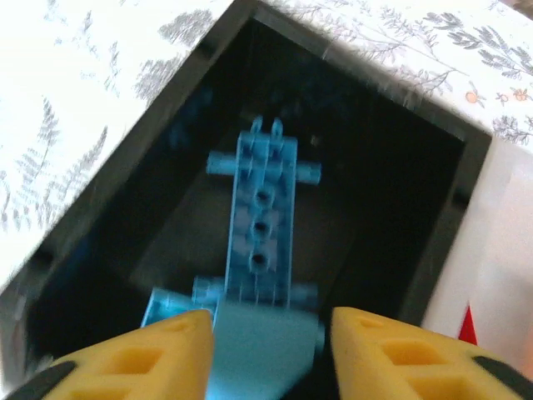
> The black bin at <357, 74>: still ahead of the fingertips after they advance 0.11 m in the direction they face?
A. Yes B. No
B
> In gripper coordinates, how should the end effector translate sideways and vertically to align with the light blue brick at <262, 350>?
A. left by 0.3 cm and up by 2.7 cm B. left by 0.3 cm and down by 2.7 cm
B
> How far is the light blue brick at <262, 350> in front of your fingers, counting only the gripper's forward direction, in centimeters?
1.4 cm
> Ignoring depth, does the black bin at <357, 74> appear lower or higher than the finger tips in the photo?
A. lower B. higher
B
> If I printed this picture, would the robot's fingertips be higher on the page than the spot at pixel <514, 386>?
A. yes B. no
A
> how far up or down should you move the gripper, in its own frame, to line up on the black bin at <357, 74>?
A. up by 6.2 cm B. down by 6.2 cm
A
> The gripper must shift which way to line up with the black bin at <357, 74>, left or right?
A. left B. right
B
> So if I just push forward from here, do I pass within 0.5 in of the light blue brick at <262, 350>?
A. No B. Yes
A
